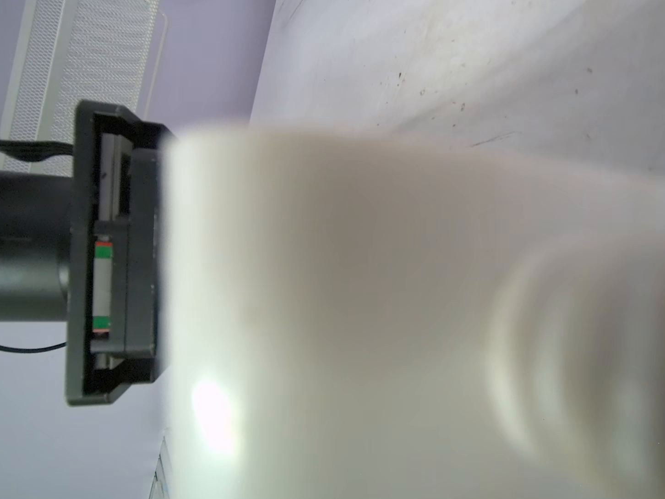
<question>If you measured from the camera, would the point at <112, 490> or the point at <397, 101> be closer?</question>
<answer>point at <397, 101></answer>
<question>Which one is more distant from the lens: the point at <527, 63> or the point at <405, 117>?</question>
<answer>point at <405, 117></answer>
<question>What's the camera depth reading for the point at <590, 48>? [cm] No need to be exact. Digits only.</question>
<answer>12</answer>
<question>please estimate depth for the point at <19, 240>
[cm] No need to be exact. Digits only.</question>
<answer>13</answer>
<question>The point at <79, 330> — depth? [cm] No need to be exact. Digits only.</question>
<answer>12</answer>
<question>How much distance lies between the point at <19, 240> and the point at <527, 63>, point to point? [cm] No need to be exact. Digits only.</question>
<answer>23</answer>
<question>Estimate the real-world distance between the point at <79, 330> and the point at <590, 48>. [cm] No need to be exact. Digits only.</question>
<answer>23</answer>
